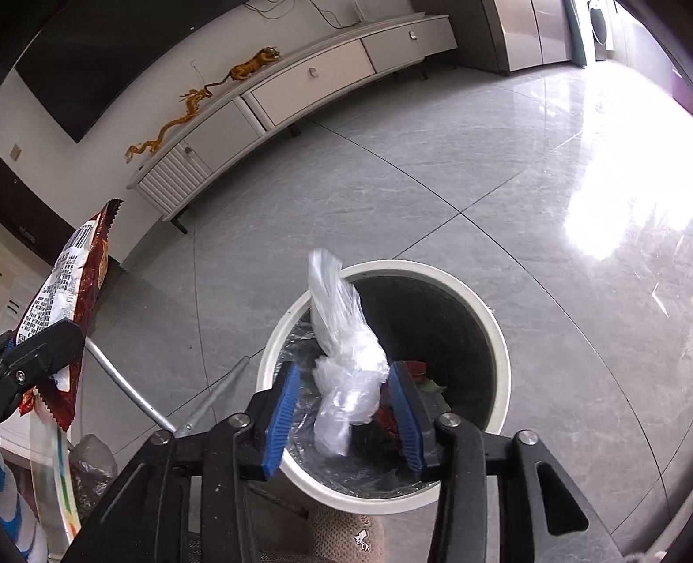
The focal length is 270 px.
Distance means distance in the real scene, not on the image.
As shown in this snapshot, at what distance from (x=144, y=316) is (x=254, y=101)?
42.04 inches

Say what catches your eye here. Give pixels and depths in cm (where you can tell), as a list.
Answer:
- bin (499, 341): 20.3 cm
- white TV cabinet (282, 90): 94.6 cm
- clear plastic bag (343, 359)
- wrapper (69, 284)

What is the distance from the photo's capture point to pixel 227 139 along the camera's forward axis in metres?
0.988

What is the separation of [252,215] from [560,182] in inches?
40.64

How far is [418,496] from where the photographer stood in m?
0.159

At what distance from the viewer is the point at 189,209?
1.291 metres

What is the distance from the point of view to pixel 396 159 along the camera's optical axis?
81.5 cm

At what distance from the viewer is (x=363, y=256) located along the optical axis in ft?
2.155

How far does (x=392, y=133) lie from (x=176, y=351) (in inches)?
43.25

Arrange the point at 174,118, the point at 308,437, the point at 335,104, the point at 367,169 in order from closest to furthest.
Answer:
the point at 308,437 → the point at 367,169 → the point at 174,118 → the point at 335,104

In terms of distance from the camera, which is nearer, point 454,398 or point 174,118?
point 454,398

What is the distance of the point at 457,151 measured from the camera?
0.738 metres

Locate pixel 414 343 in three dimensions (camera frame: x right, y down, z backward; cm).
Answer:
(9.8, 8.9, -37.7)

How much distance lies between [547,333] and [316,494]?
47.3cm

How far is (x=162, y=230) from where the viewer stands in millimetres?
1330

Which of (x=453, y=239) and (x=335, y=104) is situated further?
(x=335, y=104)

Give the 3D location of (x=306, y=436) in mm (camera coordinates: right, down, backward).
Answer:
(-44, 168, -259)

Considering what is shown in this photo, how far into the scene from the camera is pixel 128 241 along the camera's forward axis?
1.270 metres
